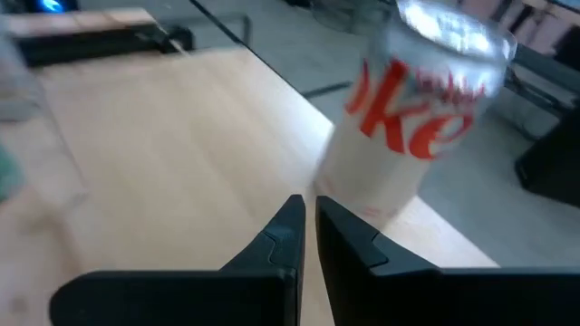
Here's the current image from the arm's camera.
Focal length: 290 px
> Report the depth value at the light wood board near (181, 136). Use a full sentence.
Seen from the camera, the light wood board near (181, 136) lies at a depth of 22cm.
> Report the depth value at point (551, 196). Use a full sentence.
Seen from the camera, point (551, 196) lies at a depth of 180cm.
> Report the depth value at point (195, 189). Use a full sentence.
Seen from the camera, point (195, 189) lies at a depth of 19cm.
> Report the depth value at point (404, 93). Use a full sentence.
Seen from the camera, point (404, 93) lies at a depth of 13cm.
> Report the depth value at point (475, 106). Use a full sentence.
Seen from the camera, point (475, 106) lies at a depth of 13cm.
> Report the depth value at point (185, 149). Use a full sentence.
Seen from the camera, point (185, 149) lies at a depth of 21cm.
